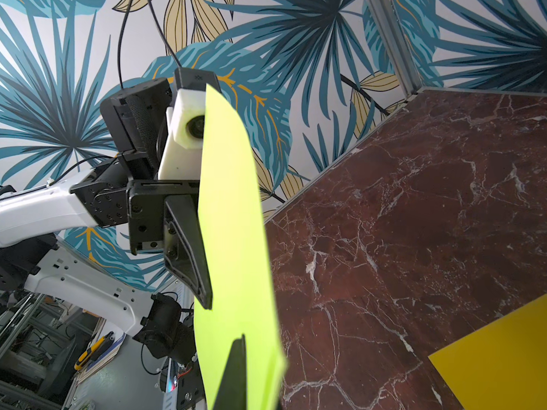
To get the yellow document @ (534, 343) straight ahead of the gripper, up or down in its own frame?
down
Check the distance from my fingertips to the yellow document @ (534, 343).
12.9 in
